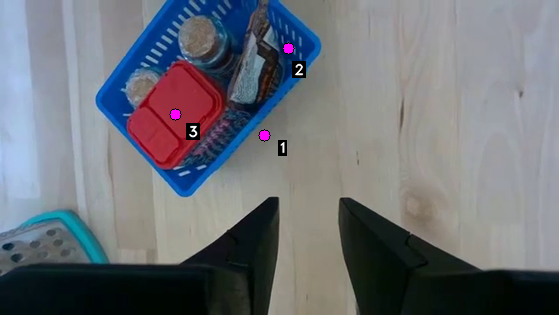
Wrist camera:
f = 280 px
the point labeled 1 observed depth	261 millimetres
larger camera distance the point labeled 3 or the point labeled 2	The point labeled 2
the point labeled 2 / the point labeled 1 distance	78 millimetres
